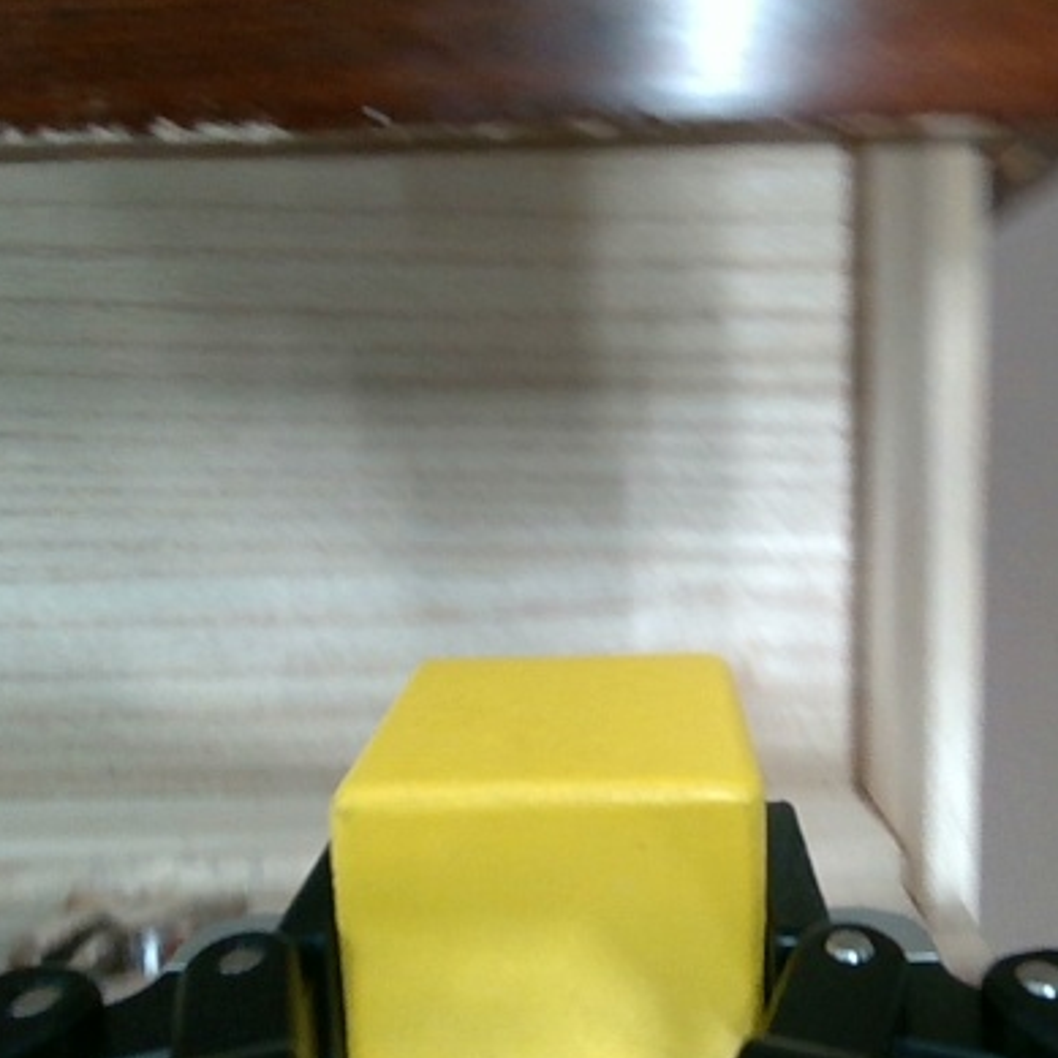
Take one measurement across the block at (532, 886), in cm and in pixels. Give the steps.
Actual size ≈ 4.9 cm
Opposite edges: (335, 886), (762, 886)
Apparent size = 762 − 335 = 427 px
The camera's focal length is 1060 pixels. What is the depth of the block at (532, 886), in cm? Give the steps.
Distance from the camera = focal length × actual size ÷ apparent size = 1060 × 4.9 ÷ 427 = 12.2 cm
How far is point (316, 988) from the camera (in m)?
0.120
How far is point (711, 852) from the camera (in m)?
0.119
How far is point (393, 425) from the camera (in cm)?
26.0
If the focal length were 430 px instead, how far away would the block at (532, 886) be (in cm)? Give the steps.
Distance from the camera = focal length × actual size ÷ apparent size = 430 × 4.9 ÷ 427 = 4.9 cm
